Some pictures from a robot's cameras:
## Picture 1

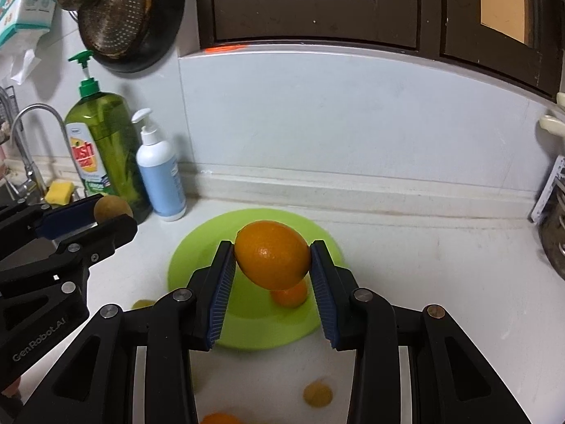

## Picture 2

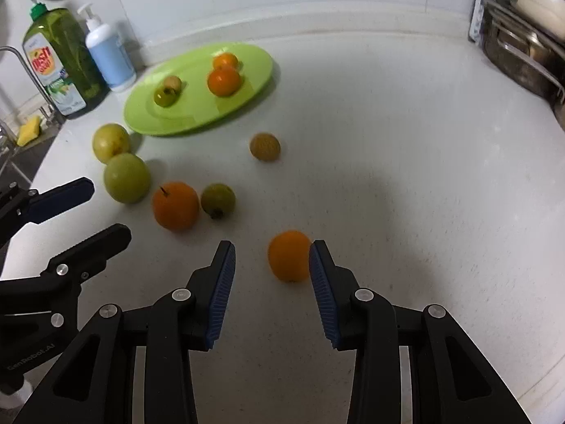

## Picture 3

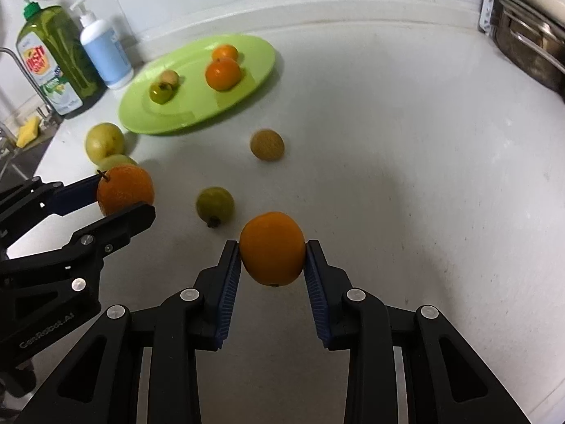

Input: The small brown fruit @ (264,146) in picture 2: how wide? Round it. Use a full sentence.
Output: A grasp on the small brown fruit @ (264,146) in picture 2 requires a jaw opening of about 3 centimetres.
